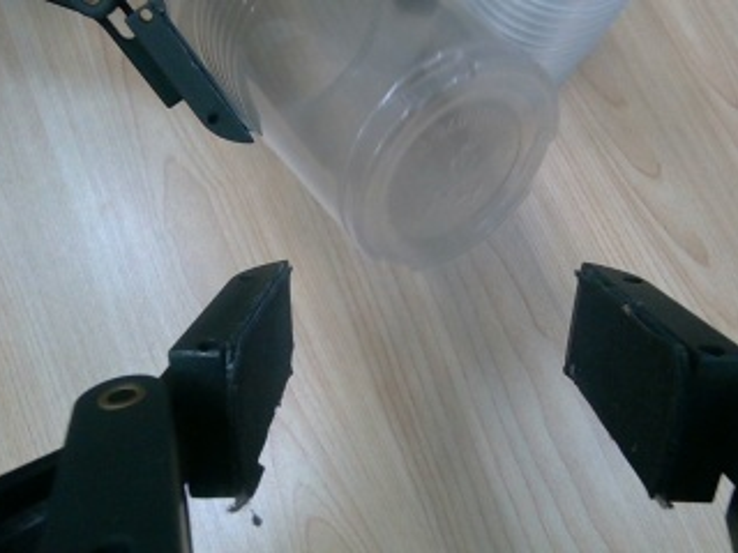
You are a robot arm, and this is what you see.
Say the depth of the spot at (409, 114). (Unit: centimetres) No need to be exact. The spot at (409, 114) sits about 9 centimetres away.
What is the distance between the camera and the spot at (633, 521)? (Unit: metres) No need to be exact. 0.22 metres, roughly.
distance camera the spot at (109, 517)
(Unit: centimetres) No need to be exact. Around 5 centimetres.
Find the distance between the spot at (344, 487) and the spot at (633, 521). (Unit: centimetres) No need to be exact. About 13 centimetres.
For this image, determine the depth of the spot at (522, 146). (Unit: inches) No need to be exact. Close to 4 inches.
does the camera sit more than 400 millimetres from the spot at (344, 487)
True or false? False.
